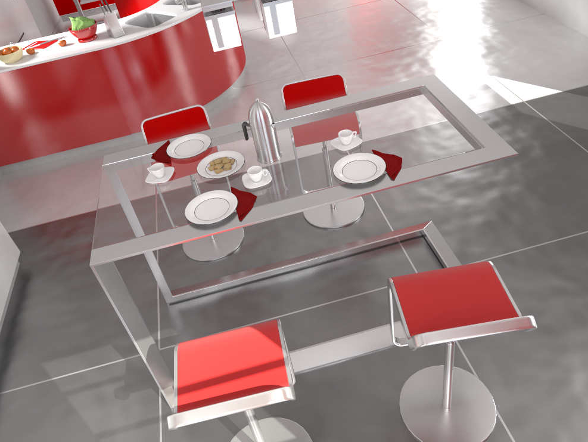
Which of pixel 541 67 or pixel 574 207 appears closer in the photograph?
pixel 574 207

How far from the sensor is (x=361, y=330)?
2.77 metres

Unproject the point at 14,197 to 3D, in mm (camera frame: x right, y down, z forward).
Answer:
(-2284, -190, 4321)

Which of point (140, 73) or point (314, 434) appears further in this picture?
point (140, 73)

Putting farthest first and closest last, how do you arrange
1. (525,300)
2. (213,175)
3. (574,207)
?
(574,207)
(525,300)
(213,175)

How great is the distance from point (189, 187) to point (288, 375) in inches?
36.1

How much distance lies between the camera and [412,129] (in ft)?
7.63

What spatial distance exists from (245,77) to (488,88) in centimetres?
237

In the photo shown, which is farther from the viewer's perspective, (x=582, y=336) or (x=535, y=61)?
(x=535, y=61)

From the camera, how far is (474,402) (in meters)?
2.37

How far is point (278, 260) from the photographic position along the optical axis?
10.7 feet

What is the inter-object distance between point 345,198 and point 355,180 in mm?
114

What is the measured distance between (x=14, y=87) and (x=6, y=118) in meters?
0.29

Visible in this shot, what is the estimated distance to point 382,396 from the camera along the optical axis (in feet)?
8.10

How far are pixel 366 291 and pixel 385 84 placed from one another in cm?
251

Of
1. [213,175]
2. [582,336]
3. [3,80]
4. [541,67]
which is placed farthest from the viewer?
[541,67]

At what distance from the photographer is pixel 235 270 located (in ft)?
10.7

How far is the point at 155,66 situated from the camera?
440cm

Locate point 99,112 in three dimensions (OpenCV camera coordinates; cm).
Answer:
(-164, -92, 447)

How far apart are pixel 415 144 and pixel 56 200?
10.2 feet

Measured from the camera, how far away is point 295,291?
3055 mm

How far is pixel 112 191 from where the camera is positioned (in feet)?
7.61

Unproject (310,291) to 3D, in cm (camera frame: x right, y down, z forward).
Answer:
(9, 40, 304)
